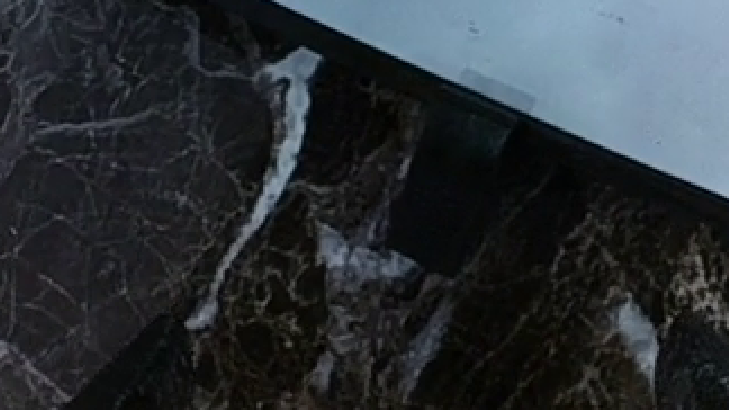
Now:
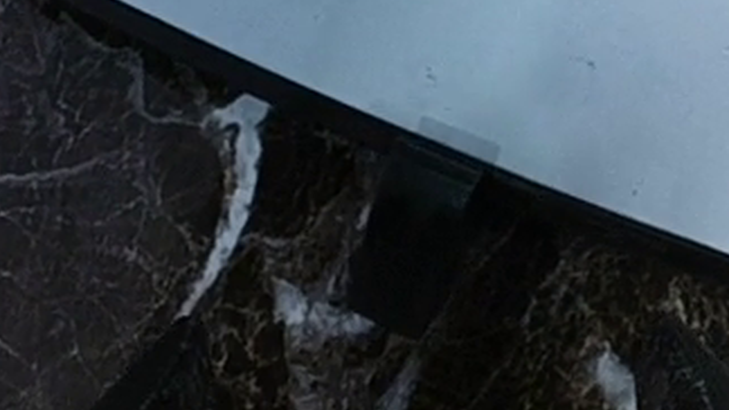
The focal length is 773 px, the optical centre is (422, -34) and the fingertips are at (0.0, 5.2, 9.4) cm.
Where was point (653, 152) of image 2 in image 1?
[676, 105]
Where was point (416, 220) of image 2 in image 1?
[453, 167]
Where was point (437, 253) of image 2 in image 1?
[474, 194]
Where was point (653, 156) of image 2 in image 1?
[676, 109]
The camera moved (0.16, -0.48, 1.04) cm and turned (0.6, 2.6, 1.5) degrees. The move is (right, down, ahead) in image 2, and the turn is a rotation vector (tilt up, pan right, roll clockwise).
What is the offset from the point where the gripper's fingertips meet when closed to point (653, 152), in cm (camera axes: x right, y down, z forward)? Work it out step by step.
In image 1: (676, 105)
Lens distortion: large, but it has little effect on this depth
With the camera's turn undone = (676, 105) rotated by (-0.6, -2.6, -1.5) degrees = (642, 105)
Shift in y = 105 − 152 = -47 px
Pixels from centre = 105 − (-34) = 139 px
Depth = (focal length × move down − pixels from centre × move ahead) ÷ shift = (773 × (-0.48) − 139 × 1.04) ÷ (-47) = (-371.04 − 144.56) ÷ (-47) = -515.6 ÷ (-47) = 11.0 cm
Right of the camera ≈ 3.5 cm
Down from the camera ≈ 2.8 cm
From the fingertips = (right, down, depth) − fingertips = (3.5, 2.8, 11.0) − (0.0, 5.2, 9.4) = (3.5, -2.4, 1.6) cm
If I closed now, would that point be between the fingertips? no
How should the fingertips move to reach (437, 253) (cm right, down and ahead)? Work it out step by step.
In image 1: (474, 194)
Lens distortion: too large to triangulate
Depth ≈ 11.0 cm
Right of the camera ≈ 0.2 cm
Down from the camera ≈ 4.3 cm
From the fingertips = (right, down, depth) − fingertips = (0.2, 4.3, 11.0) − (0.0, 5.2, 9.4) = (0.2, -0.9, 1.6) cm
If I closed now, would that point be between the fingertips? no
